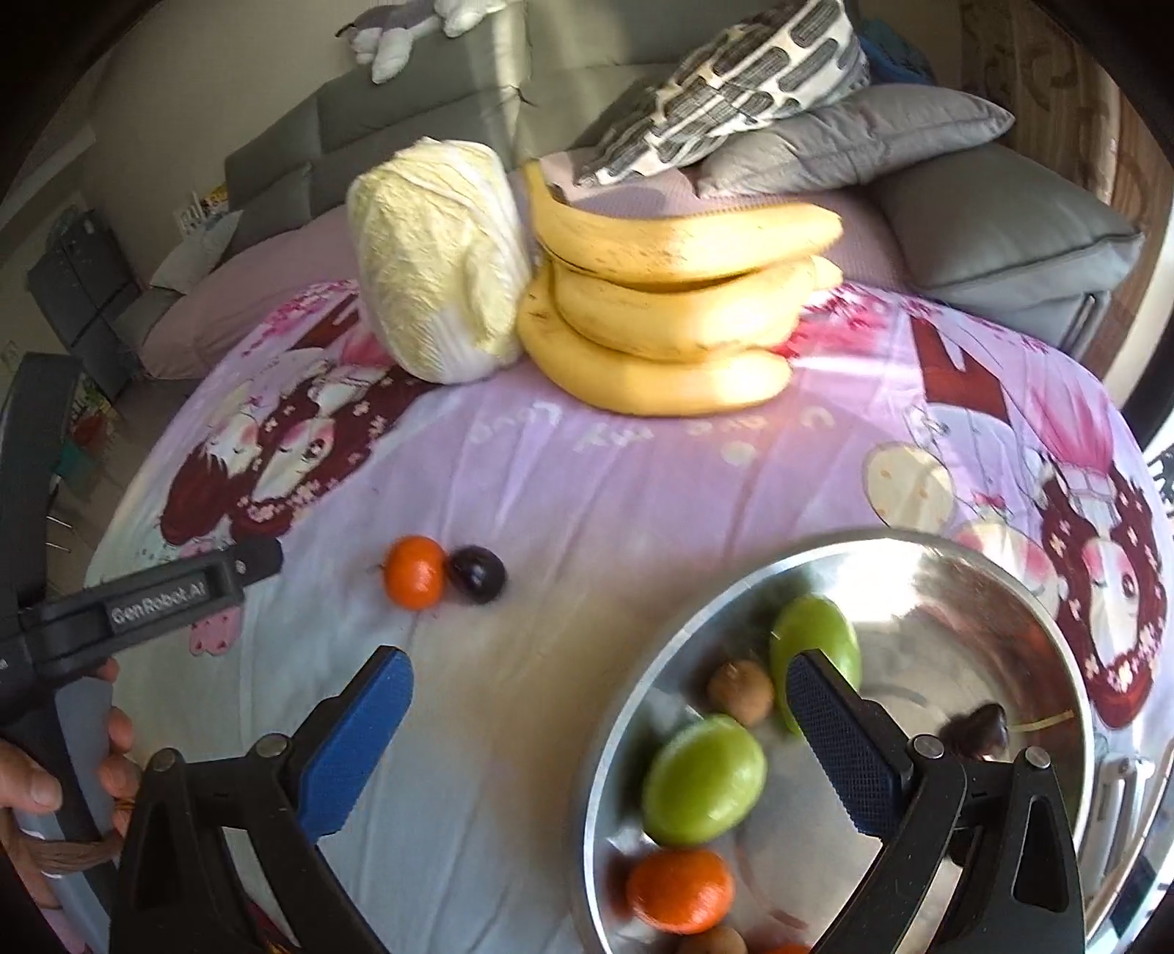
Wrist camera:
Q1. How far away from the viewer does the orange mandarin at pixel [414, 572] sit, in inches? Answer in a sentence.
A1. Measured from the camera, the orange mandarin at pixel [414, 572] is 7.7 inches away.

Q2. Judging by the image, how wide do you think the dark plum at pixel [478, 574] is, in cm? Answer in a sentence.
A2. A gripper closing on the dark plum at pixel [478, 574] needs an opening of about 3.0 centimeters.

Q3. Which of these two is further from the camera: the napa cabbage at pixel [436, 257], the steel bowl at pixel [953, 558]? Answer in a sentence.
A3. Comparing how far the napa cabbage at pixel [436, 257] and the steel bowl at pixel [953, 558] are from the camera, the farther is the napa cabbage.

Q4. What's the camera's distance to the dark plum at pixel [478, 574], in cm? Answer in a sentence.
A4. The dark plum at pixel [478, 574] appears at a camera distance of 20.0 centimeters.

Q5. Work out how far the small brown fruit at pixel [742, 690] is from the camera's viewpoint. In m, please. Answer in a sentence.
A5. In camera coordinates, the small brown fruit at pixel [742, 690] has a depth of 0.155 meters.

